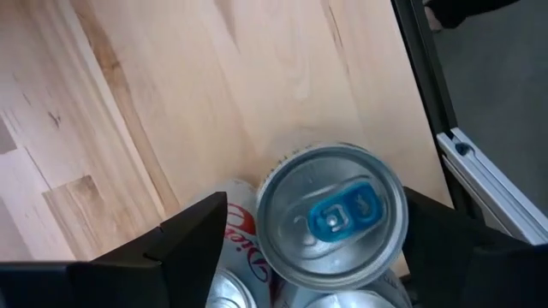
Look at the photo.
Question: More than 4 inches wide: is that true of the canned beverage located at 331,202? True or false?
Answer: false

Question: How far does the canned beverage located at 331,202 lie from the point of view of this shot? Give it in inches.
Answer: The distance between the lens and the canned beverage located at 331,202 is 3.5 inches.

